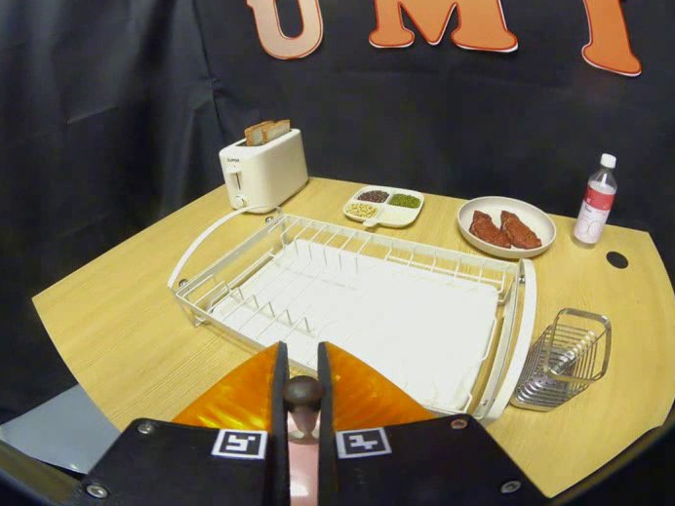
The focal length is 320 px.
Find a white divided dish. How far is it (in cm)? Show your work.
Pixel: (386, 207)
Edge pixels: (343, 206), (422, 206)
Apparent span = 422 - 343 = 79 px
Actual span ≈ 16.4 cm
Depth = focal length * actual span / apparent span = 320 * 16.4 / 79 = 66.4 cm
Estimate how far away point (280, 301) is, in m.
0.43
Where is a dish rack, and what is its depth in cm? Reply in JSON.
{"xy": [350, 290], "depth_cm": 42.9}
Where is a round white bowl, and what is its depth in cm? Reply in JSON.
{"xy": [505, 225], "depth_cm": 49.5}
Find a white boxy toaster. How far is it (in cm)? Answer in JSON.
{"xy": [264, 171], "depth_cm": 63.4}
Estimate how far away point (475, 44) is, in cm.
49.9
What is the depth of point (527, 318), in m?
0.18
